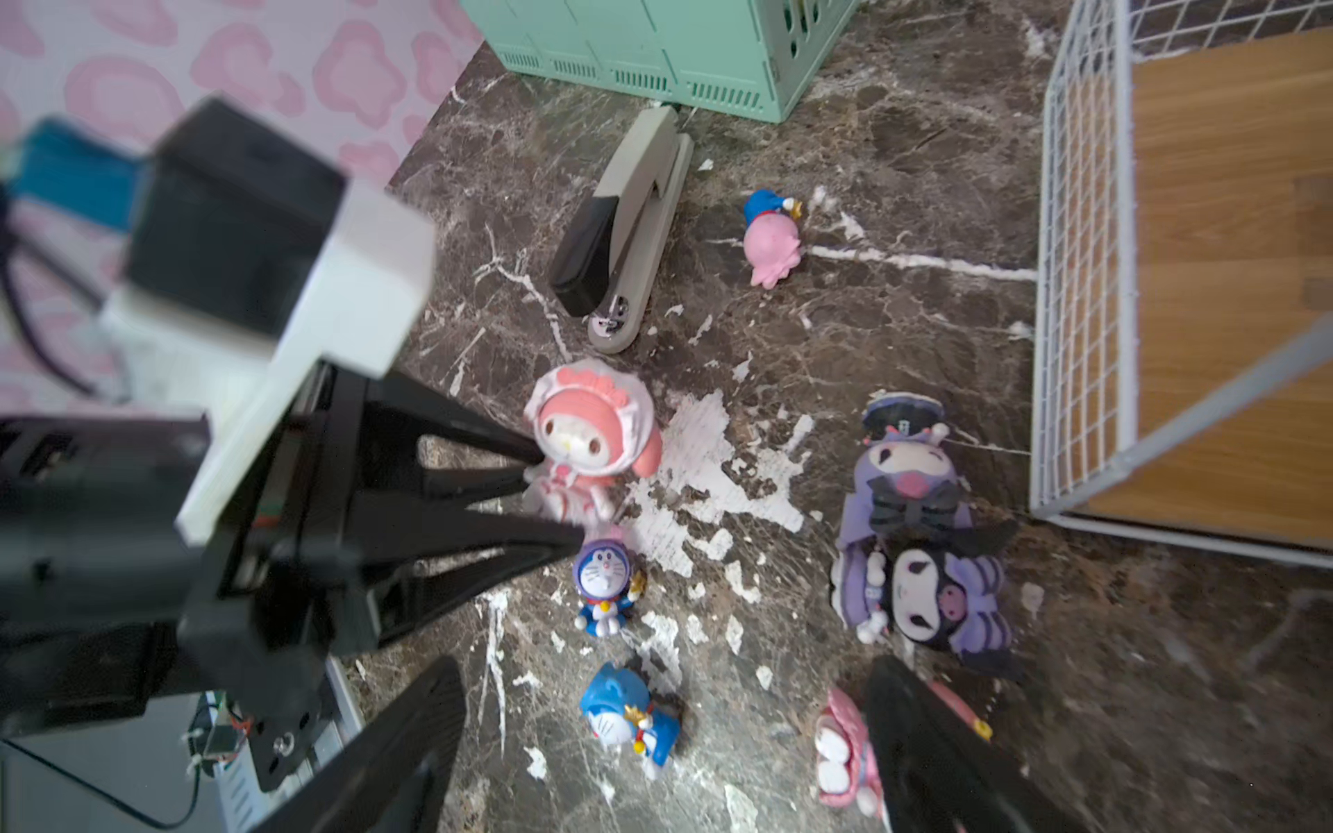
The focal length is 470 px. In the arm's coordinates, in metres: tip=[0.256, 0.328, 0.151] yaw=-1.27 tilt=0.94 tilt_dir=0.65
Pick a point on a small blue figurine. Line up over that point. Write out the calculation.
Small blue figurine: at (628, 713)
Going straight down, the gripper lands at: (793, 656)
Offset right in the picture ≈ -0.068 m
Offset up in the picture ≈ -0.021 m
Picture right, in the arm's axes = (cos(yaw), sin(yaw)) = (cos(-1.27), sin(-1.27)) = (0.296, -0.955)
Picture up, in the arm's axes = (-sin(yaw), cos(yaw)) = (0.955, 0.296)
Move = offset right * picture right + offset up * picture up = -0.068 * (0.296, -0.955) + (-0.021) * (0.955, 0.296) = (-0.040, 0.059) m
Target = tip + move = (0.256, 0.328) + (-0.040, 0.059) = (0.216, 0.387) m
Length of the move = sqrt((-0.040)^2 + 0.059^2) = 0.071 m
Lined up before the move (within 0.02 m)? 0.071 >= 0.02, so no
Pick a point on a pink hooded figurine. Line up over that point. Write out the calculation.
Pink hooded figurine: at (593, 434)
Going straight down, the gripper lands at: (793, 656)
Offset right in the picture ≈ -0.046 m
Offset up in the picture ≈ 0.072 m
Picture right, in the arm's axes = (cos(yaw), sin(yaw)) = (cos(-1.27), sin(-1.27)) = (0.296, -0.955)
Picture up, in the arm's axes = (-sin(yaw), cos(yaw)) = (0.955, 0.296)
Move = offset right * picture right + offset up * picture up = -0.046 * (0.296, -0.955) + 0.072 * (0.955, 0.296) = (0.055, 0.065) m
Target = tip + move = (0.256, 0.328) + (0.055, 0.065) = (0.311, 0.393) m
Length of the move = sqrt(0.055^2 + 0.065^2) = 0.085 m
Lined up before the move (within 0.02 m)? 0.085 >= 0.02, so no
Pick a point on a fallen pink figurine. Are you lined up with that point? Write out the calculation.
Fallen pink figurine: at (838, 752)
Going straight down, the gripper lands at: (793, 656)
Offset right in the picture ≈ 0.019 m
Offset up in the picture ≈ -0.026 m
Picture right, in the arm's axes = (cos(yaw), sin(yaw)) = (cos(-1.27), sin(-1.27)) = (0.296, -0.955)
Picture up, in the arm's axes = (-sin(yaw), cos(yaw)) = (0.955, 0.296)
Move = offset right * picture right + offset up * picture up = 0.019 * (0.296, -0.955) + (-0.026) * (0.955, 0.296) = (-0.019, -0.026) m
Target = tip + move = (0.256, 0.328) + (-0.019, -0.026) = (0.237, 0.302) m
Length of the move = sqrt((-0.019)^2 + (-0.026)^2) = 0.032 m
Lined up (within 0.02 m)? 0.032 >= 0.02, so no
